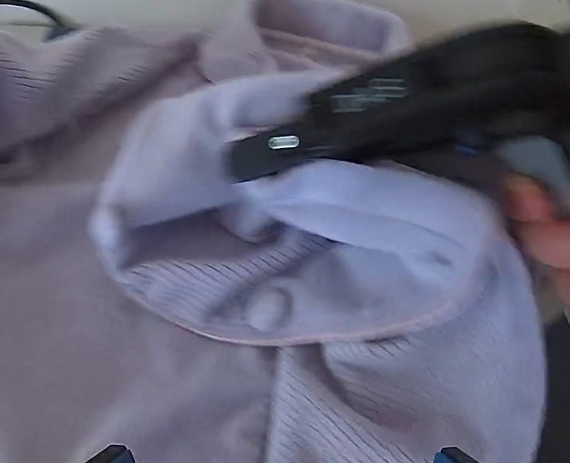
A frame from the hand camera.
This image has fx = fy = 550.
The range from the camera to the spot at pixel (417, 97) is 16.0 cm.
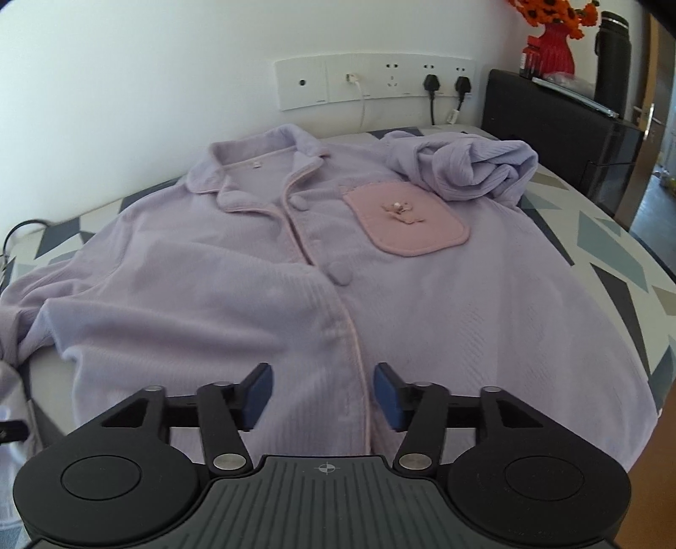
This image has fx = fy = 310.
The range from the camera to the spot at pixel (409, 253) is 27.8 cm.
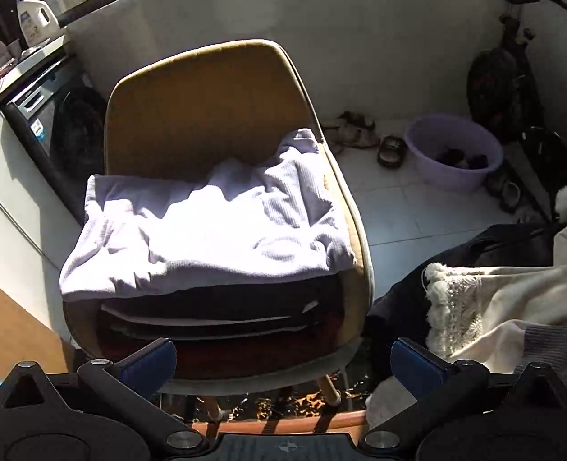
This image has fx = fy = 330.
The range from the camera to the spot at pixel (49, 306) is 106.4 cm.
